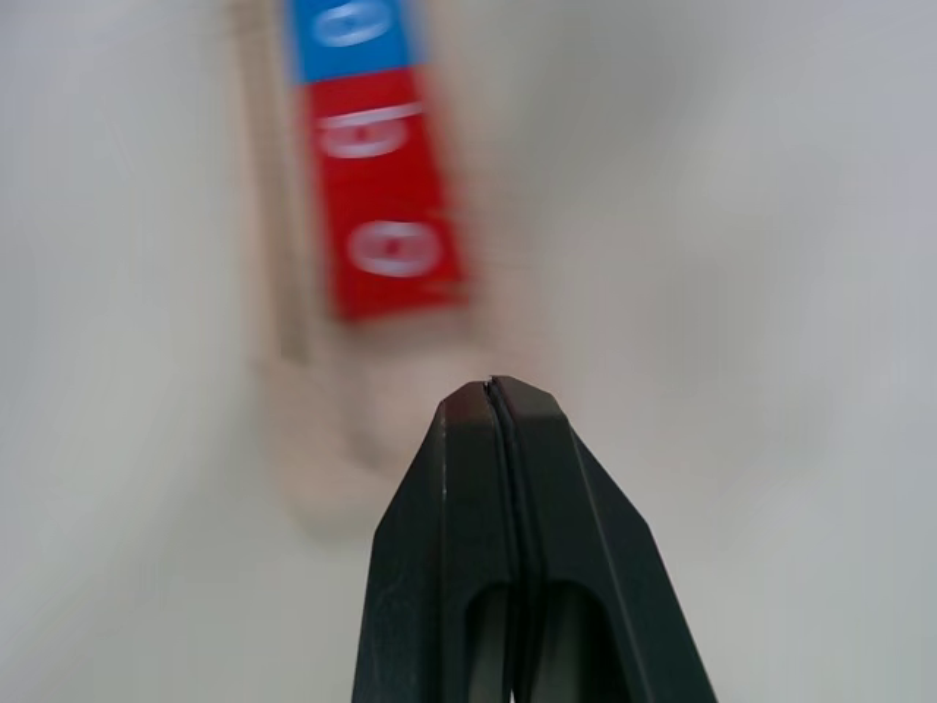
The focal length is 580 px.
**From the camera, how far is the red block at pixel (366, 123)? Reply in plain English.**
0.153 m from the camera.

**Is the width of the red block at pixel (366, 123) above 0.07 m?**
no

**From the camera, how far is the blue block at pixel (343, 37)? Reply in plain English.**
Somewhere near 0.159 m.

